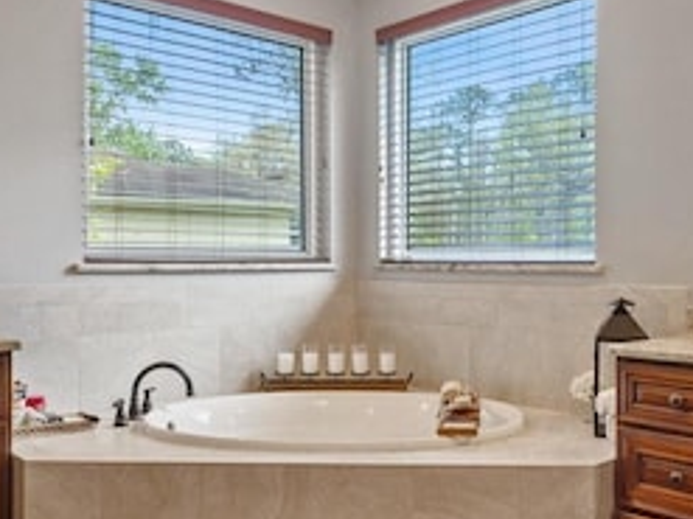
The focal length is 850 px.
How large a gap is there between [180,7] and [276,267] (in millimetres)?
1223

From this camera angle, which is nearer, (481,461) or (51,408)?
(481,461)

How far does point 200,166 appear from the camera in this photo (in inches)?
152

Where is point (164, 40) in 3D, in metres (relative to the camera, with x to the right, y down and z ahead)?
(-0.78, -0.94, 3.73)

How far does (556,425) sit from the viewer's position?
306 cm

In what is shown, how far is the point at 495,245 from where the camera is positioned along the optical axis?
3.72m

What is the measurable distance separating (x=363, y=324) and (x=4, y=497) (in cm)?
195

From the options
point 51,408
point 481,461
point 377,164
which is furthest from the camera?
point 377,164

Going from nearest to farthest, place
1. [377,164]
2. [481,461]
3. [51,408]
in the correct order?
[481,461] < [51,408] < [377,164]

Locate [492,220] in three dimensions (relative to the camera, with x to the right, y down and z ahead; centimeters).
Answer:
(66, -17, 373)

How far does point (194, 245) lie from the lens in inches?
150

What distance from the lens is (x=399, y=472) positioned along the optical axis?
2.47 m

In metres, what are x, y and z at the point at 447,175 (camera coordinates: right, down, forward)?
(0.48, -0.39, 3.94)

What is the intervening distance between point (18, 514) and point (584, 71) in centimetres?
259

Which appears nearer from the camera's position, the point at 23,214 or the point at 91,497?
the point at 91,497

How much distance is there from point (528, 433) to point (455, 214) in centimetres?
128

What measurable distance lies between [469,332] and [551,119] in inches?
38.4

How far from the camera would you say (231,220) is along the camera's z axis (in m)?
3.95

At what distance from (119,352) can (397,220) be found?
4.81 feet

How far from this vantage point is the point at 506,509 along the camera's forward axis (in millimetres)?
2450

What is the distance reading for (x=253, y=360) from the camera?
153 inches

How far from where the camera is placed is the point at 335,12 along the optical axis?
4.25 m

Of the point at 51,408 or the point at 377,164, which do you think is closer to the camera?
the point at 51,408
